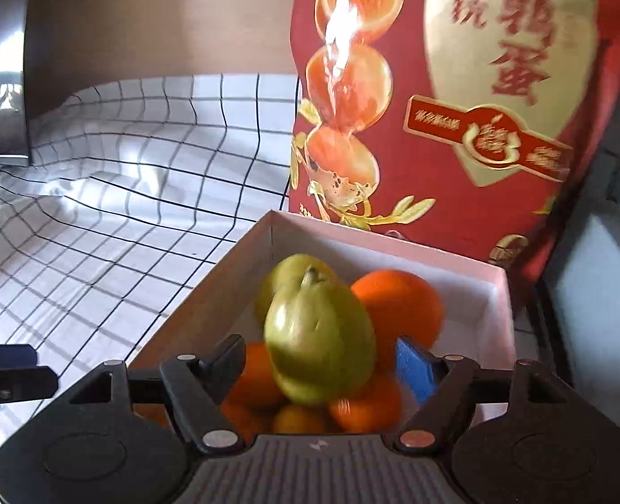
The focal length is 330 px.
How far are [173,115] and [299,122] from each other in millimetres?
209

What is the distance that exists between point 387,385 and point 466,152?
15.7cm

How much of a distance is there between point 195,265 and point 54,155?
15.03 inches

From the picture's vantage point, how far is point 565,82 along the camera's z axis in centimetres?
14.3

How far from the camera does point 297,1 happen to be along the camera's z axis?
0.223m

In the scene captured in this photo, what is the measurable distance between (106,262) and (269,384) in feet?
0.822

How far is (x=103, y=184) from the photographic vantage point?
37.4cm

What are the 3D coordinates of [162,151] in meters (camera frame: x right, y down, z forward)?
(-0.178, -0.121, 0.362)

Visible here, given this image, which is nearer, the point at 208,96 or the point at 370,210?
the point at 370,210

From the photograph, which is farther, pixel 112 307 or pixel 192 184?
pixel 192 184

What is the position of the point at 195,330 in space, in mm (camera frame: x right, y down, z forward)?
(-72, 49, 199)

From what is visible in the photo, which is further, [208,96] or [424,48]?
[208,96]

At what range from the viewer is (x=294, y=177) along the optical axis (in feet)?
1.080

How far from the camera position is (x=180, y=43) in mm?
334

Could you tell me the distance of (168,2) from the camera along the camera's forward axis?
0.303m

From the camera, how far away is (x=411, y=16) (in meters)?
0.173

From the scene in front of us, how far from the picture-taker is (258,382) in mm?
175
